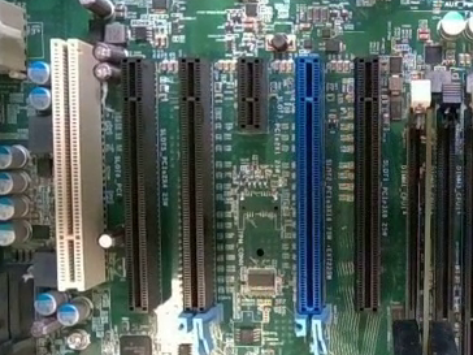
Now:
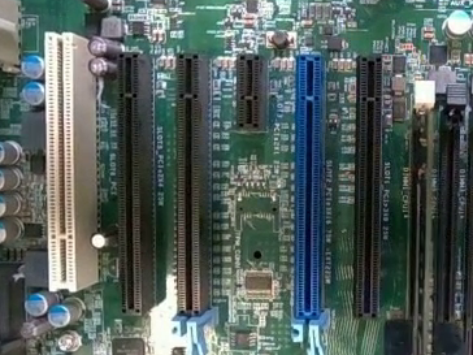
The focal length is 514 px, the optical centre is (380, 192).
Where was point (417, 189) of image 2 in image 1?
[418, 186]
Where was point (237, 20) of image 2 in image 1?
[237, 24]
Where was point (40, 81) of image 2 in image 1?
[46, 86]
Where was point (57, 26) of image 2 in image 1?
[62, 33]
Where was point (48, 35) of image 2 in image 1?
[54, 42]
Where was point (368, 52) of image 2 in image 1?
[365, 53]
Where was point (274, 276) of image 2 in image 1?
[277, 273]
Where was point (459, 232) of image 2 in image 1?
[456, 227]
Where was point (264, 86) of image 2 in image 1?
[264, 88]
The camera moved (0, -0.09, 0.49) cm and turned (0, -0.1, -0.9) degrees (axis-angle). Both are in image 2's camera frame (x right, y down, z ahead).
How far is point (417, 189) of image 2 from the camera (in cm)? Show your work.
In image 1: (418, 186)
Lens distortion: small
Corrected for the turn = (418, 186) rotated by (0, 0.1, 0.9) degrees = (419, 187)
Disparity in x = 419 - 417 = 2 px, too small to triangulate
Depth ~ 17.9 cm
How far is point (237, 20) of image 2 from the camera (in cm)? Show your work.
In image 1: (237, 24)
Lens distortion: small
Corrected for the turn = (237, 24) rotated by (0, 0.1, 0.9) degrees = (241, 22)
Disparity in x = 241 - 237 = 4 px, too small to triangulate
Depth ~ 17.9 cm
